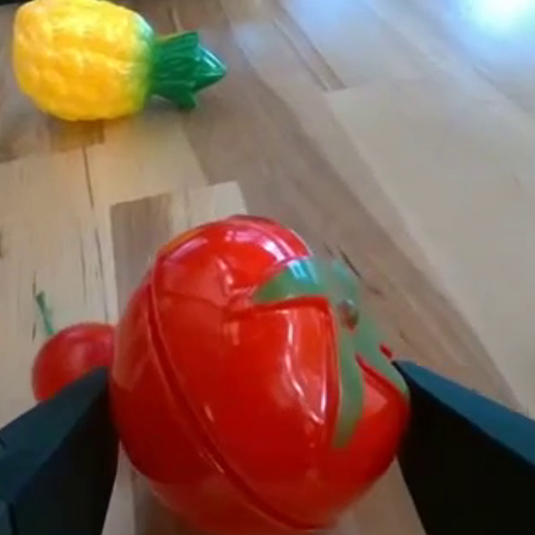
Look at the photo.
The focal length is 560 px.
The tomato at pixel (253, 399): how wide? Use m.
Approximately 0.044 meters
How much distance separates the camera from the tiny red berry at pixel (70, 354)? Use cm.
Approximately 11.5 centimeters
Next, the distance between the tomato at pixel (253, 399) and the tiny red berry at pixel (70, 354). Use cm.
Approximately 5.2 centimeters
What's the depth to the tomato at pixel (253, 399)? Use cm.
Approximately 7.6 centimeters
